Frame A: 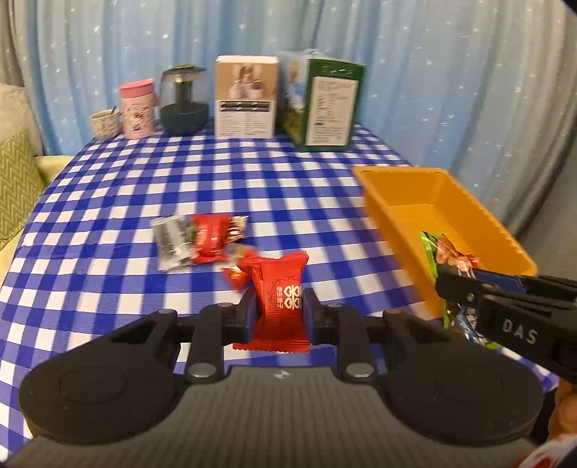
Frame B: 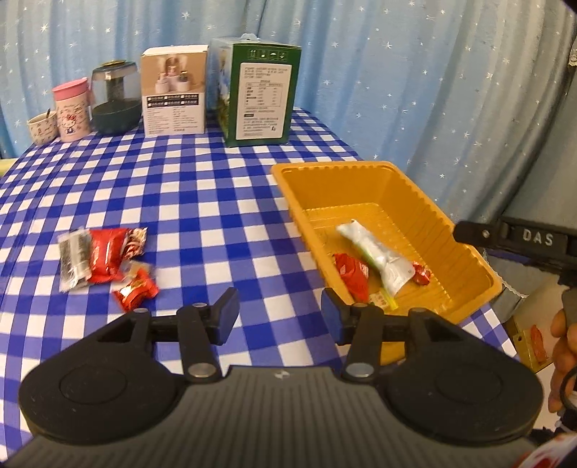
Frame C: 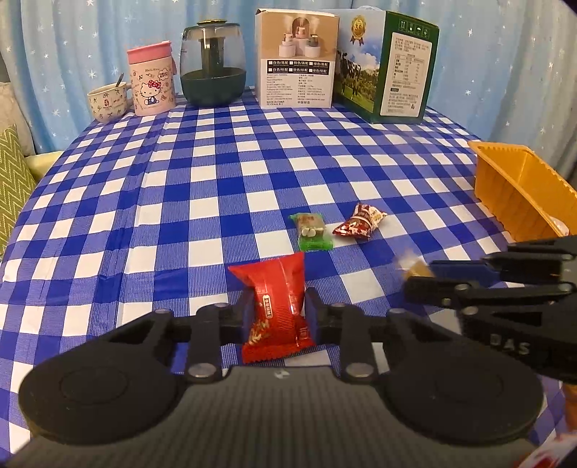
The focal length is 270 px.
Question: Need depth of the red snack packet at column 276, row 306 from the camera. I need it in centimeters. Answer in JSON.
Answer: {"estimate_cm": 14.1}

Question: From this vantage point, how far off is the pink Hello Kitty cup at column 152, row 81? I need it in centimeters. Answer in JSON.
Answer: {"estimate_cm": 40.1}

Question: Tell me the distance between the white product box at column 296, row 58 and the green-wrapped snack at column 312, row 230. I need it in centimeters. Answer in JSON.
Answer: {"estimate_cm": 34.5}

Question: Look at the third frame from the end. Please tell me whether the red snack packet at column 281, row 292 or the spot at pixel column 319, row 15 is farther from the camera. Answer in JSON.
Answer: {"estimate": "spot at pixel column 319, row 15"}

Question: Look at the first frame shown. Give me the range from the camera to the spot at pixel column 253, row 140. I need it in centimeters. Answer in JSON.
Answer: {"estimate_cm": 59.1}

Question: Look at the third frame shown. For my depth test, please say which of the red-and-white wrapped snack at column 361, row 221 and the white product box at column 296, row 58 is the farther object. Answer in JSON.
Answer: {"estimate": "white product box"}

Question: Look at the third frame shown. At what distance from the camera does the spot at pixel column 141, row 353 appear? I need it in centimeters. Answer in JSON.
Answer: {"estimate_cm": 6.2}

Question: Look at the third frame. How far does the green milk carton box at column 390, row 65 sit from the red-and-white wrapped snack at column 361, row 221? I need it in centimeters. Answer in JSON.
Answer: {"estimate_cm": 30.8}

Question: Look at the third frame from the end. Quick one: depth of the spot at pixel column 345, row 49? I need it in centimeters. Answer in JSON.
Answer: {"estimate_cm": 64.8}

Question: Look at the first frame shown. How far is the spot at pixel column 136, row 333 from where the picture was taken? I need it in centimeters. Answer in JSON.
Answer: {"estimate_cm": 7.8}

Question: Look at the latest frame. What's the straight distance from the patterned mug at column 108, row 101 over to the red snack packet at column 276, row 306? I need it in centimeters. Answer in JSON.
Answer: {"estimate_cm": 51.0}

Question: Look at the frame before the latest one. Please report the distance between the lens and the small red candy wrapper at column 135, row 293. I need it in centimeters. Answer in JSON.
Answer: {"estimate_cm": 23.6}

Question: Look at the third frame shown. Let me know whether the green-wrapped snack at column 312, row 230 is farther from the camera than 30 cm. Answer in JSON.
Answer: {"estimate": false}

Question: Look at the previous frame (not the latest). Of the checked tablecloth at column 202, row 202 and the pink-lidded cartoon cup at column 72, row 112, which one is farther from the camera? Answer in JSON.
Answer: {"estimate": "pink-lidded cartoon cup"}

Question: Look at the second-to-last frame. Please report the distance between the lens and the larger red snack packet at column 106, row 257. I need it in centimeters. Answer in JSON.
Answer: {"estimate_cm": 24.8}

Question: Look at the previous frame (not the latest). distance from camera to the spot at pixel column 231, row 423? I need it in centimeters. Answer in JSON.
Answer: {"estimate_cm": 4.3}

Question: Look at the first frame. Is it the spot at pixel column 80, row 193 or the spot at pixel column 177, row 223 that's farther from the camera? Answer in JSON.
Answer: {"estimate": "spot at pixel column 80, row 193"}

